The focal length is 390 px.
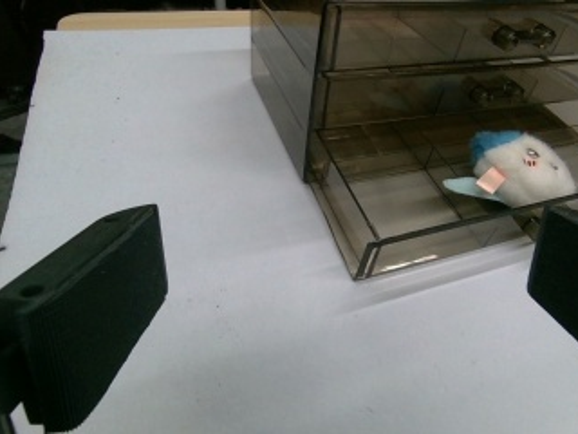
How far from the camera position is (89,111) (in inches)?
10.73

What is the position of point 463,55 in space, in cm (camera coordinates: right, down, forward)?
(9.4, -8.7, 20.2)

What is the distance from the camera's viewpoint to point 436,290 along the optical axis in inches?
7.44

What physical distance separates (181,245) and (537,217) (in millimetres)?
187

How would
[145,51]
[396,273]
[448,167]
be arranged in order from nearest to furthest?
[396,273] < [448,167] < [145,51]

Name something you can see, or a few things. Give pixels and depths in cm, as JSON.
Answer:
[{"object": "open drawer", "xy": [391, 205], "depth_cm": 22.6}, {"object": "toy", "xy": [521, 167], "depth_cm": 19.7}]

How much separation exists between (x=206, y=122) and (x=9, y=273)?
0.475 feet

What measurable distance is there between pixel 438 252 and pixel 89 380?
0.545ft

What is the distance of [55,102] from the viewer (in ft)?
0.909

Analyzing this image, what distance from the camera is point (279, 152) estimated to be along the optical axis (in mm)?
255

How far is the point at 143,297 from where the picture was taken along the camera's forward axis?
84mm

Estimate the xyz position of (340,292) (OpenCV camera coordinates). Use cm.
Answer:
(2.5, 3.6, 18.6)

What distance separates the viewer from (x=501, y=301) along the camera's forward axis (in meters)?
0.186

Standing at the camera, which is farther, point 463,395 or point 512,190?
point 512,190

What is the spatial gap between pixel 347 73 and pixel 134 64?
20.6cm

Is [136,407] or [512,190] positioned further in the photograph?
[512,190]

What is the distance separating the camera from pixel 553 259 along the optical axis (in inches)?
3.28

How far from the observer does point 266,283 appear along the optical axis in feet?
0.617
